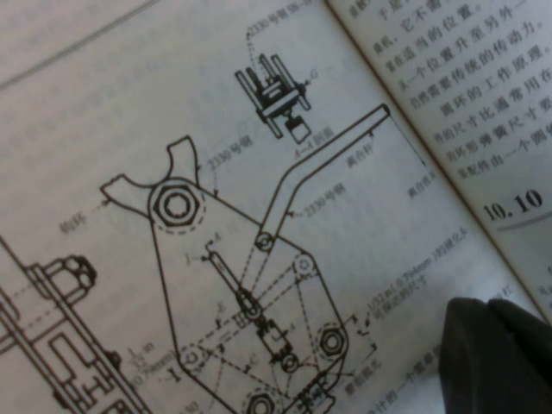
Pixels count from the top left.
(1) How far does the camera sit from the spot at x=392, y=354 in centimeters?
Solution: 12.1 centimetres
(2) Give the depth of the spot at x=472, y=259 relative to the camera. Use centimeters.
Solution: 12.9 centimetres
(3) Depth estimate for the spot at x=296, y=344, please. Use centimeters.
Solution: 11.3 centimetres
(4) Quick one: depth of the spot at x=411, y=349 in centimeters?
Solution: 12.3 centimetres
